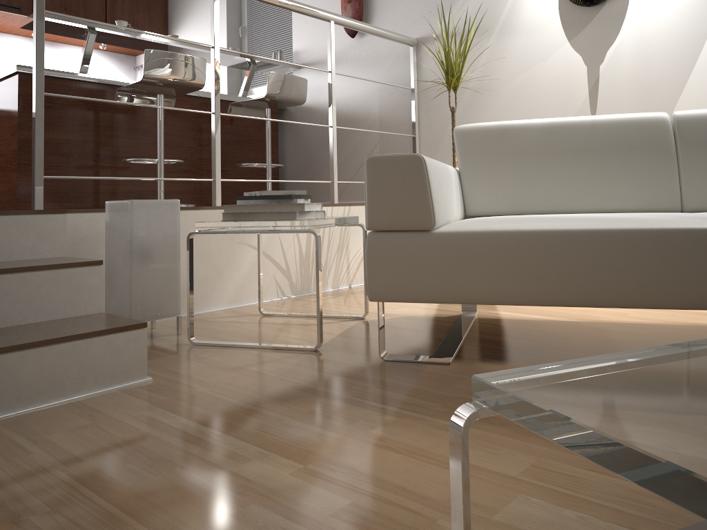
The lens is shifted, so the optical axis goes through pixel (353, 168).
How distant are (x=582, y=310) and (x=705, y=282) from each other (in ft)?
3.62

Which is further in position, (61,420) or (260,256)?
(260,256)

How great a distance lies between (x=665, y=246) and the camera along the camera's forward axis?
1.39 metres

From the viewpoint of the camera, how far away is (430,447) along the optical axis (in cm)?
110

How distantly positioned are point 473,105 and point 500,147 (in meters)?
1.48

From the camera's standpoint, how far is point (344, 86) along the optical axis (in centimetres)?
429

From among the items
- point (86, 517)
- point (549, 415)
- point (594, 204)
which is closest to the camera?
point (549, 415)

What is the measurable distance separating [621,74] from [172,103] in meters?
2.54

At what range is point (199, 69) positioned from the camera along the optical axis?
11.2 feet

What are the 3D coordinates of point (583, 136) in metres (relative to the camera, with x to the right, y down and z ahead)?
(0.79, -0.11, 2.07)

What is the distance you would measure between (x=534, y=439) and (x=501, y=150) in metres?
1.17

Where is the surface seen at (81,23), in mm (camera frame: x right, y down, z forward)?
(-1518, -812, 3378)

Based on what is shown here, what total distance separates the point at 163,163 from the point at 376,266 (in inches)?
86.0

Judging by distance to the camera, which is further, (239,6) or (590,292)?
(239,6)

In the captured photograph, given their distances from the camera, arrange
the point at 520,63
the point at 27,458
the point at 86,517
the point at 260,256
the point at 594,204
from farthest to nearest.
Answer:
the point at 520,63
the point at 260,256
the point at 594,204
the point at 27,458
the point at 86,517

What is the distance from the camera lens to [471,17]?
3.61 meters

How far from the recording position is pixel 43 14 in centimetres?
217

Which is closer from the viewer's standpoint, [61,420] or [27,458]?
[27,458]

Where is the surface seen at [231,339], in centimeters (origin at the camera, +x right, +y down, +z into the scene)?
(-41, 58, 205)

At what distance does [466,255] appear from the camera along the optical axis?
152 cm

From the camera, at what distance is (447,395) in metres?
1.40

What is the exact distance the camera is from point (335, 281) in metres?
3.19

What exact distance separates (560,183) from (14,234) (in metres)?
1.74
